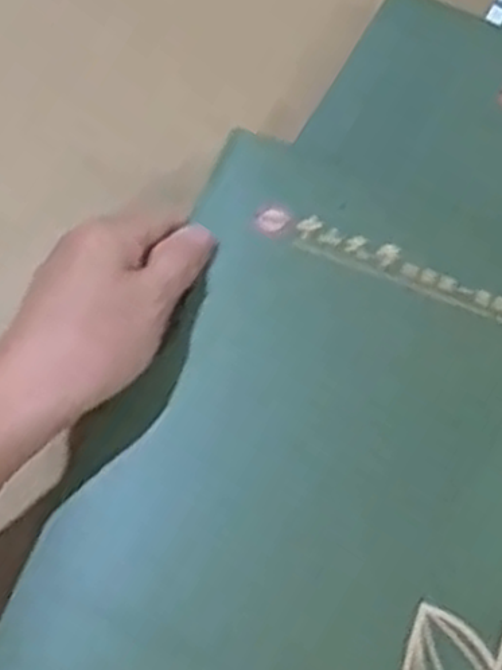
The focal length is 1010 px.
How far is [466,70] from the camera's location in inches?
22.58

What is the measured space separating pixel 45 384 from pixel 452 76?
0.314 metres

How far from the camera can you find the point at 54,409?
39.8 cm

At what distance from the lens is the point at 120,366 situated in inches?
16.22

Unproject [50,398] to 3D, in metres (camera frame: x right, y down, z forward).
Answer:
(-0.078, 0.024, 0.394)

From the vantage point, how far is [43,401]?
1.291 ft

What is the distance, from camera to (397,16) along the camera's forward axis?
0.585m

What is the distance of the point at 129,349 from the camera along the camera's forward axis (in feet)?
1.352

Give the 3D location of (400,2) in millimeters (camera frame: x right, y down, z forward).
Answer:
(89, -199, 590)

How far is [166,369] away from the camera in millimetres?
444

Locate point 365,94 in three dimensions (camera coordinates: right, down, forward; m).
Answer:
(0.065, -0.136, 0.563)

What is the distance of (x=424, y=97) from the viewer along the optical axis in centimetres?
56.4

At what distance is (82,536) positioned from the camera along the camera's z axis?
18.68 inches
